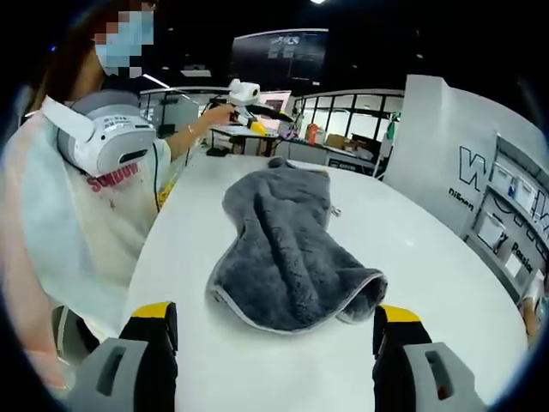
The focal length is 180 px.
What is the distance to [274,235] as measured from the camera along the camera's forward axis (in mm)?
262

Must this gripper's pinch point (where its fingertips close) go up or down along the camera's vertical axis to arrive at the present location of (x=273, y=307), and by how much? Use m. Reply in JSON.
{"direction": "down", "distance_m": 0.034}

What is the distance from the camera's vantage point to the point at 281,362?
13.4 centimetres

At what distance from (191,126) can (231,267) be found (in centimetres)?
48.5

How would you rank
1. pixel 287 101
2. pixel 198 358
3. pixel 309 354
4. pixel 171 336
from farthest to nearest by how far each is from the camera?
pixel 287 101
pixel 309 354
pixel 198 358
pixel 171 336

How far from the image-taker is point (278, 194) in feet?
1.431

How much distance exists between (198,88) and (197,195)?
21.991ft

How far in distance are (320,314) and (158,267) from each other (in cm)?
21.1

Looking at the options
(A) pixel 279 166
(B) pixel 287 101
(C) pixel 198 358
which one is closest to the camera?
(C) pixel 198 358

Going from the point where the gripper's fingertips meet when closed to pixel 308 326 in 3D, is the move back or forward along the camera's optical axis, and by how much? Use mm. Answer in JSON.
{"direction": "forward", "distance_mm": 28}

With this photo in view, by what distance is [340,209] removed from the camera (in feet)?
1.591

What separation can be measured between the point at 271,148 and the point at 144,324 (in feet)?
3.562

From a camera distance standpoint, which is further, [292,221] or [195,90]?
[195,90]

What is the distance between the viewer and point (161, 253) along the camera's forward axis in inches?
8.88

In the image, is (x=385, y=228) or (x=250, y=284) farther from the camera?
(x=385, y=228)

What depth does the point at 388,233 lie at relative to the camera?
418 millimetres

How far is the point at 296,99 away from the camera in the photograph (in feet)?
17.949

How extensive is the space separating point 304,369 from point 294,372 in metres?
0.011

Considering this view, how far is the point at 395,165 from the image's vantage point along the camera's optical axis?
225.8 cm

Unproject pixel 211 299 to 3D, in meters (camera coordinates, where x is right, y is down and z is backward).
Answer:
(-0.073, 0.091, -0.186)

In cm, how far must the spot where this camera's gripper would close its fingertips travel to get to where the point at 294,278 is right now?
7.7

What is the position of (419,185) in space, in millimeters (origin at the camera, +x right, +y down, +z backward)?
(1998, -483, -1901)

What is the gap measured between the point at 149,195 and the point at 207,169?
0.288 meters

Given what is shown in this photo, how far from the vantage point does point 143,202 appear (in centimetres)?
30.9

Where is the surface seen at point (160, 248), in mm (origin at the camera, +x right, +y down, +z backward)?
(-174, 43, -234)

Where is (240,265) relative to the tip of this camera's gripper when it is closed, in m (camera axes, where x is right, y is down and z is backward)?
(-0.054, 0.000, -0.087)
